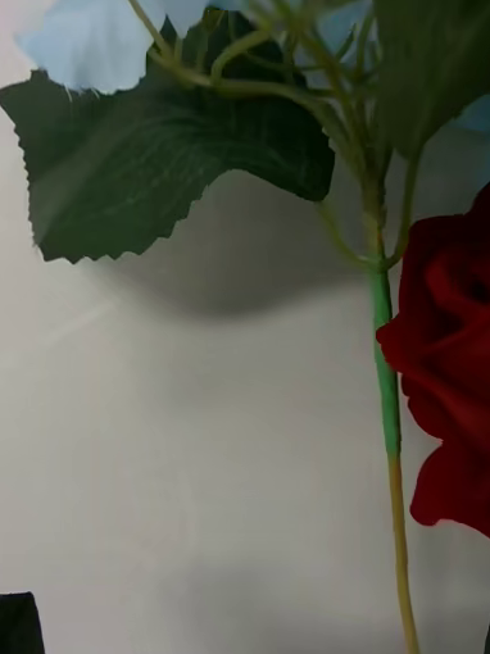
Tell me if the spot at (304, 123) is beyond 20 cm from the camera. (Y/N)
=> N
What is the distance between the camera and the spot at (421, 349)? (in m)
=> 0.085 m
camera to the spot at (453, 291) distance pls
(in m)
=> 0.088 m
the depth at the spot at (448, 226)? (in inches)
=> 4.3 in
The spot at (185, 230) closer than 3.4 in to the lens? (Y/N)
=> N
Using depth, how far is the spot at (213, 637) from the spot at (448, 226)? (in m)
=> 0.144 m
